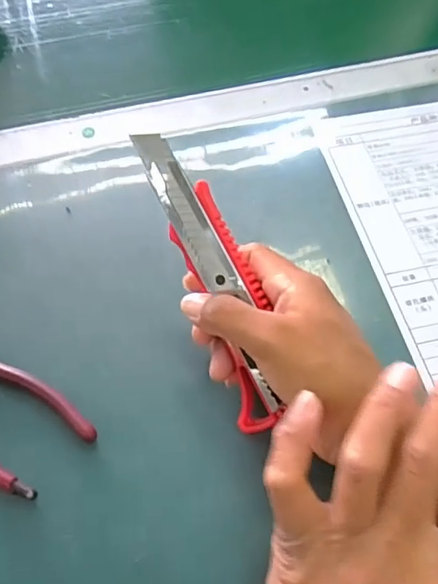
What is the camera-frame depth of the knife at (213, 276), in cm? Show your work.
Edges: (159, 134), (268, 429)
True span across the line of sight ≈ 16.6 cm
Span in pixels = √((268 - 159)² + (429 - 134)²) = 314 px
Focal length ≈ 530 px
Distance from the camera = focal length · true span / span in pixels = 530 · 16.6 / 314 = 28.0 cm
